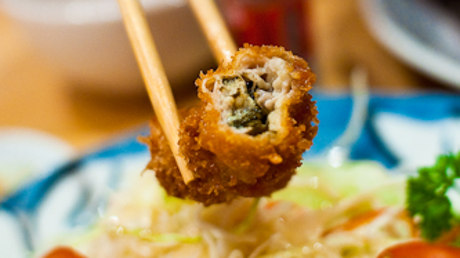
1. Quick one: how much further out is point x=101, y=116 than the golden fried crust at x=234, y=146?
9.3 in.
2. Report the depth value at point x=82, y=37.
17.3 in.
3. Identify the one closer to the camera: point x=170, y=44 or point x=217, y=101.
Point x=217, y=101.
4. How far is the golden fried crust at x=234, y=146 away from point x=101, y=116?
9.9 in.
